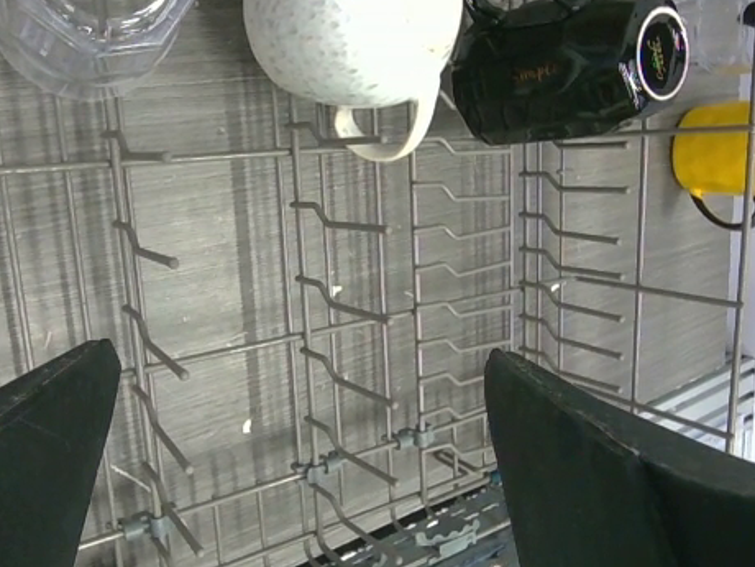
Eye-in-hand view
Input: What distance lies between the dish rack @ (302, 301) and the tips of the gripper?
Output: Roughly 0.273m
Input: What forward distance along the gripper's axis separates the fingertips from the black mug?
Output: Roughly 0.226m
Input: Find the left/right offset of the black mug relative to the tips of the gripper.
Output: Right by 0.139m
